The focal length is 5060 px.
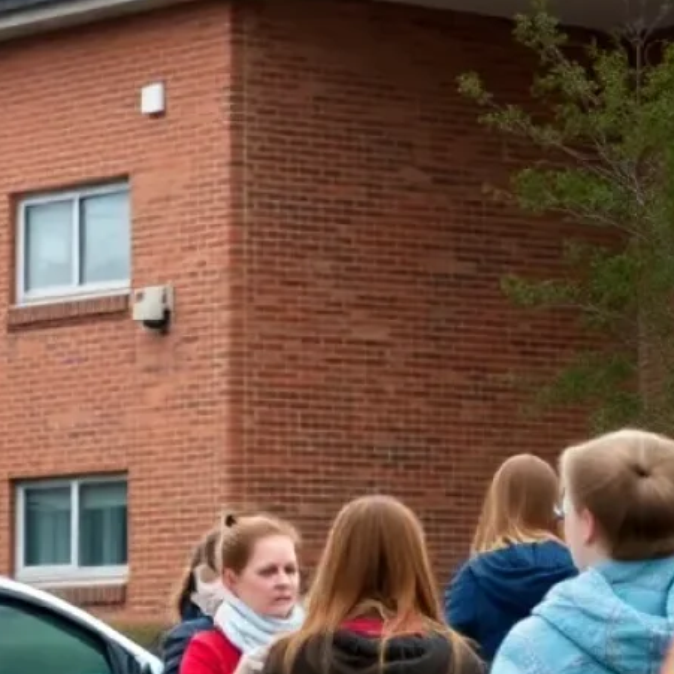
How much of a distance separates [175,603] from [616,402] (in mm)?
15637

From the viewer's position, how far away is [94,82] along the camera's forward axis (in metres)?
37.8

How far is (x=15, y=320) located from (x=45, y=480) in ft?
4.12

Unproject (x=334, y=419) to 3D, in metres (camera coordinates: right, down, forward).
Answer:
(-0.02, 0.60, 36.76)

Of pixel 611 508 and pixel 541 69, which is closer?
pixel 611 508

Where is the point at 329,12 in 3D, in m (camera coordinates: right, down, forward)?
(-0.05, -2.38, 37.09)

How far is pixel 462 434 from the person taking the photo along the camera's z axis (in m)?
38.0

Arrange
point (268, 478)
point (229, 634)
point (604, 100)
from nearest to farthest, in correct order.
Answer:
point (229, 634) < point (604, 100) < point (268, 478)

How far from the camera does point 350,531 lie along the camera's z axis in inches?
409

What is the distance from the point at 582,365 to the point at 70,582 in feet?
26.0

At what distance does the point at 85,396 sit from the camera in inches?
1484

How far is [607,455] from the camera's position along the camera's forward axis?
937 centimetres

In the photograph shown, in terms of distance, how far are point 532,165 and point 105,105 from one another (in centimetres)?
327

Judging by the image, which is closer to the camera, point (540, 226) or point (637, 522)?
point (637, 522)

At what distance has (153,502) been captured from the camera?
3666 cm

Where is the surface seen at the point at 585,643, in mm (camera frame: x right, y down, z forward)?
(449, 554, 9139)

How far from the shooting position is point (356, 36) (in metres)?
37.2

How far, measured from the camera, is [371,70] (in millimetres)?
37327

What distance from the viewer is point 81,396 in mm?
37780

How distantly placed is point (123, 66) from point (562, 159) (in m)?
3.34

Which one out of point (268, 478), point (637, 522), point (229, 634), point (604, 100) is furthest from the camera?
point (268, 478)

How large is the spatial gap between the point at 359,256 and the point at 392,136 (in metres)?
1.00

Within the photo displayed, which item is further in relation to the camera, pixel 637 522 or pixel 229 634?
pixel 229 634
